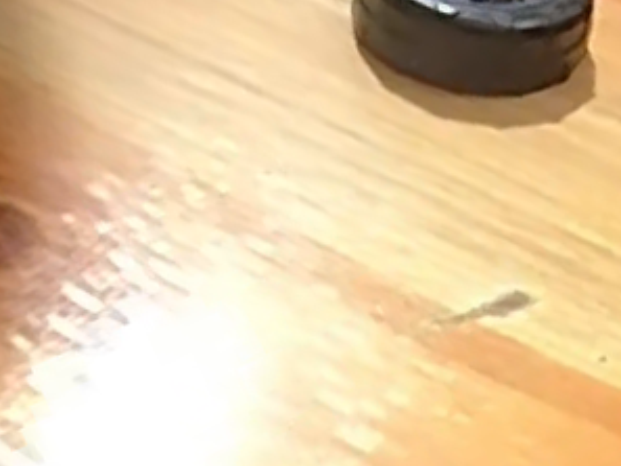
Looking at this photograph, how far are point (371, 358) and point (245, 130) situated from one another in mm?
59

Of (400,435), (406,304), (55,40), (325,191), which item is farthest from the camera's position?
(55,40)

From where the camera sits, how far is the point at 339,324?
19.9 centimetres

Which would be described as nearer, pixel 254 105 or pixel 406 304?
pixel 406 304

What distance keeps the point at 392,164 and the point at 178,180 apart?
3.8 cm

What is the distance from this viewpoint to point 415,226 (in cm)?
21.8

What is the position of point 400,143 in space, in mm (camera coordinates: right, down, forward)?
(16, -16, 235)

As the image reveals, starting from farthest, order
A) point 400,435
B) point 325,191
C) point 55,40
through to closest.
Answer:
point 55,40
point 325,191
point 400,435

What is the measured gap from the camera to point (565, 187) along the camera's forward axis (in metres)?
0.23

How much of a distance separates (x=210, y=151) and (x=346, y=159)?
24 mm

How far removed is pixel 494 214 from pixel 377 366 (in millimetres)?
43

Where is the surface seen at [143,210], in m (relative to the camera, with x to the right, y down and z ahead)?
(-0.027, -0.004, 0.214)

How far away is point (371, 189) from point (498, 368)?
1.80 inches

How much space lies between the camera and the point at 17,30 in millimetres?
253

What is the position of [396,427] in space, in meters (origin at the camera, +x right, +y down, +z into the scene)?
(0.012, 0.028, 0.184)

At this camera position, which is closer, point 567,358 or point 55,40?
point 567,358

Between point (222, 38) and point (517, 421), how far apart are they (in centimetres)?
10.7

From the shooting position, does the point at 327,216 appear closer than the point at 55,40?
Yes

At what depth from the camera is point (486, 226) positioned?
219 mm

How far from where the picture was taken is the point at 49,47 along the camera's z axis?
0.25m

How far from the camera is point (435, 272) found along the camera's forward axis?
0.21 metres

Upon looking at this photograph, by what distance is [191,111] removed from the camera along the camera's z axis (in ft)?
0.78

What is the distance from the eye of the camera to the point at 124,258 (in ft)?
0.68
